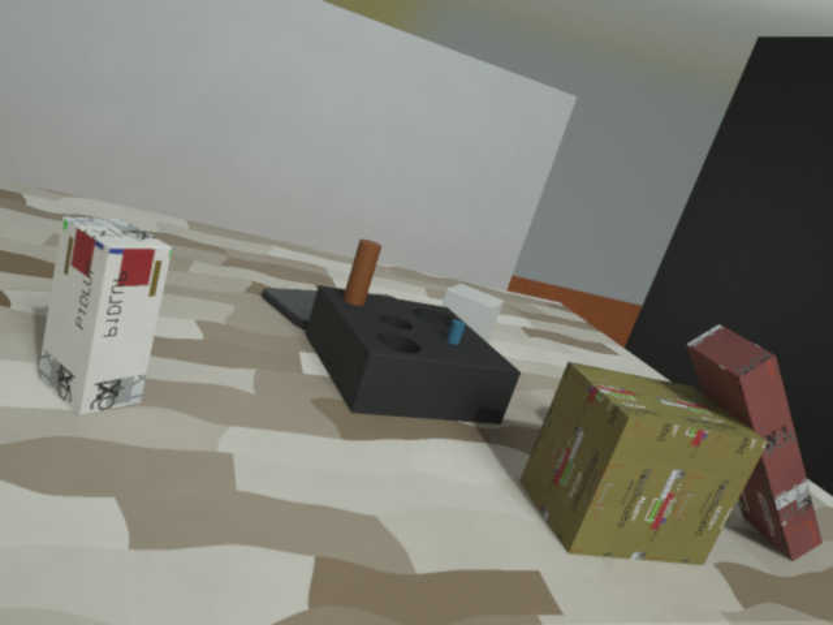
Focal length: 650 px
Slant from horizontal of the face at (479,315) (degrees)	90
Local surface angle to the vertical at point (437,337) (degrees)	90
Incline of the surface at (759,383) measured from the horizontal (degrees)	90
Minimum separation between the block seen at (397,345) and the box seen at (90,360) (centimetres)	13
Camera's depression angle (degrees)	16
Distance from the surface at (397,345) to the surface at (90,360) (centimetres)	20
